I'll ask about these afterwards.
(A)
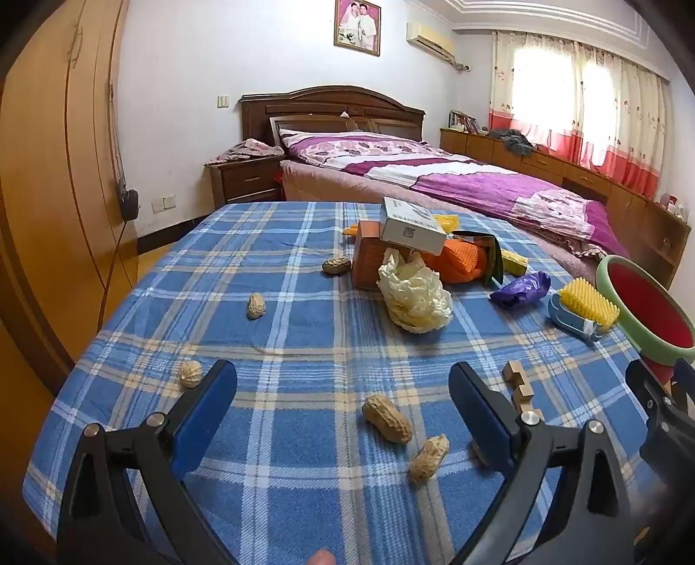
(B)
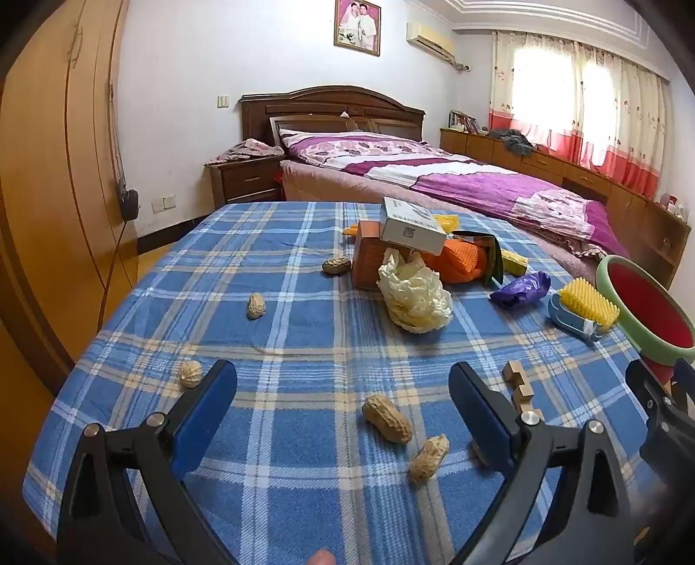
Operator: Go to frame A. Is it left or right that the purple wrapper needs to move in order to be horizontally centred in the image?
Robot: left
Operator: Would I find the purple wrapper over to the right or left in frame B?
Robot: right
